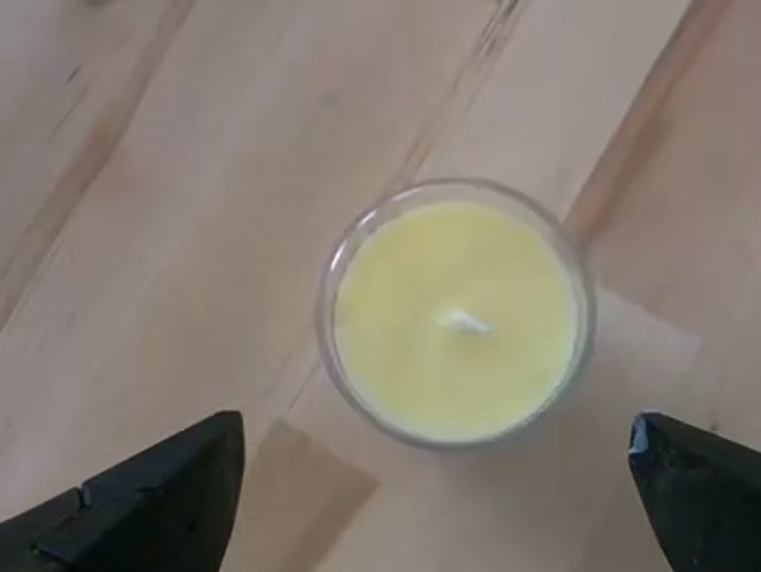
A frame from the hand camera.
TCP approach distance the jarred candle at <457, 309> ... 1.6 centimetres
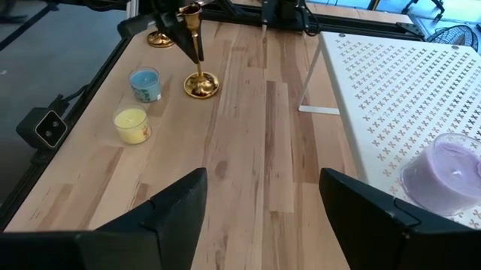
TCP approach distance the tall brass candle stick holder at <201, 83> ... 37.6 centimetres
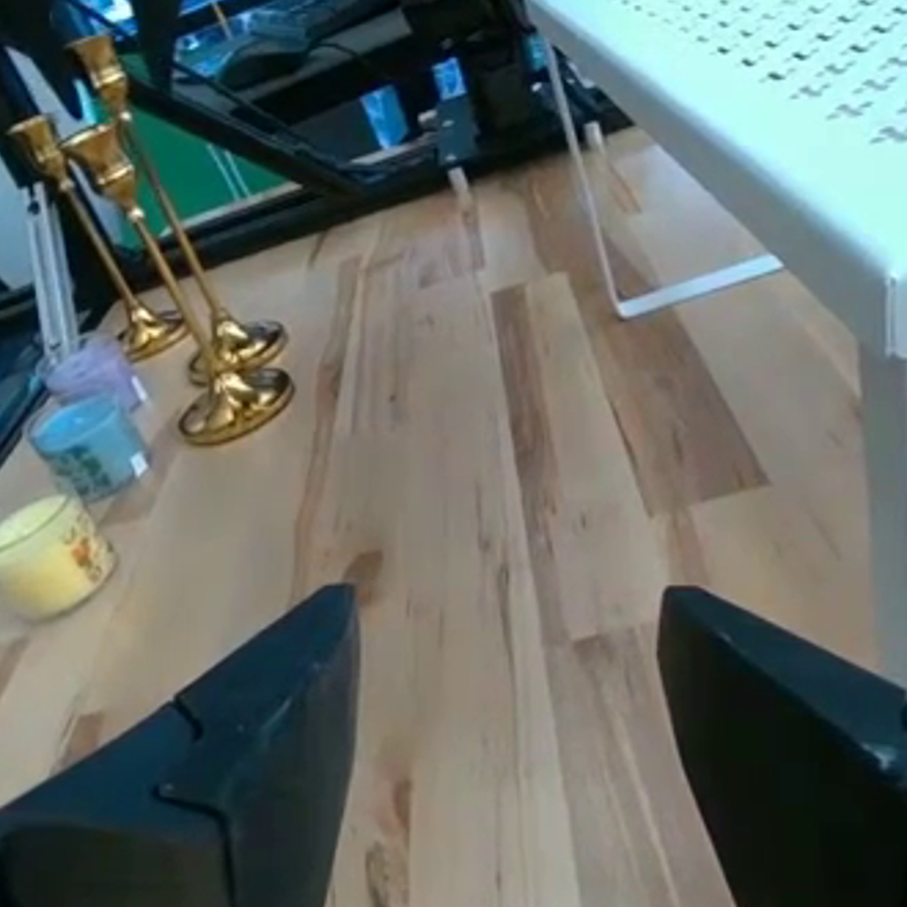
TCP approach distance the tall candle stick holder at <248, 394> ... 37.2 centimetres
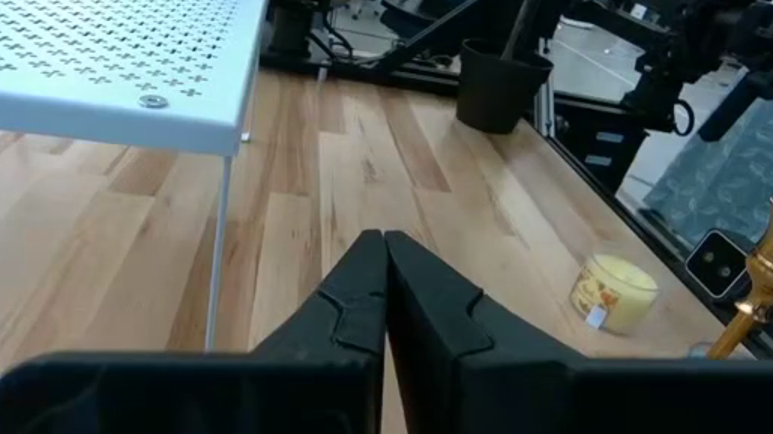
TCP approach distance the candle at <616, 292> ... 19.3 centimetres
